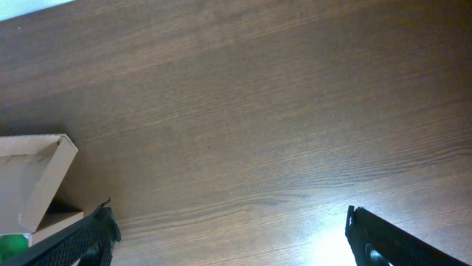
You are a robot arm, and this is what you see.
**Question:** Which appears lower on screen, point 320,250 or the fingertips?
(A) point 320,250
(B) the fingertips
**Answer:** A

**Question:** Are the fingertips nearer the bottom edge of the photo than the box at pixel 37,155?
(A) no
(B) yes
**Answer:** B

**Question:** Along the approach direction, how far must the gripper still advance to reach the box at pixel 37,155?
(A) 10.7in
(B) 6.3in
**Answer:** A

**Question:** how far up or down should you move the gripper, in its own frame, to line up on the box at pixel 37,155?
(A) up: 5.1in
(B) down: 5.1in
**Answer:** B

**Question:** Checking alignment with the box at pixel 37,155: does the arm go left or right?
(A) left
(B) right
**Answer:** A

